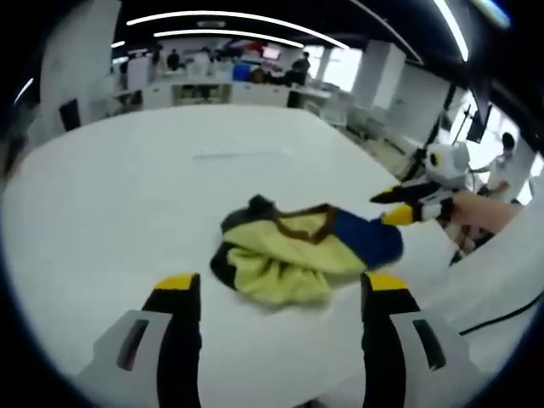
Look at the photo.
[request] Check whether the distance from the camera to the white table at pixel (127, 195) is below 17 cm. Return a boolean.
[reply] False
[request] Does the crumpled yellow garment at pixel (280, 263) sit beyond the 51 cm mark from the camera? Return a boolean.
[reply] False
[request] Taking 10 cm as the threshold, is the spot at (348, 325) beyond it from the camera? Return a boolean.
[reply] True
[request] Checking: how far is the spot at (388, 167) from my camera right now? Answer in centimetres.
[reply] Approx. 289.1 cm.
[request] Next: the spot at (252, 73) or the spot at (409, 107), which is closer to the camera?
[reply] The spot at (252, 73).
[request] camera to the spot at (138, 286) distance pls
Answer in centimetres.
[reply] Approx. 18.2 cm.
[request] How far apart, point to point, are the spot at (298, 313) and the crumpled yellow garment at pixel (280, 263)? Answer in centimetres.
[reply] Approx. 8.0 cm.
[request] Camera-to-spot at (298, 313) range? Answer in centimetres.
[reply] Approx. 22.0 cm.
